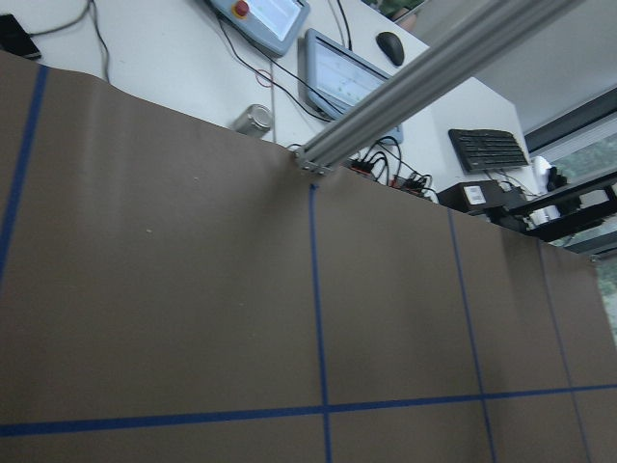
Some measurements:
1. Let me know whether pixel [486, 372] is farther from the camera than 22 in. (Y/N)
Y
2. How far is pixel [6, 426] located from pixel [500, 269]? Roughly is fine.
The vector from pixel [6, 426] to pixel [500, 269] has a length of 38 in.
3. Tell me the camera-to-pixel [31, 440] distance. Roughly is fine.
Pixel [31, 440] has a depth from the camera of 16 in.
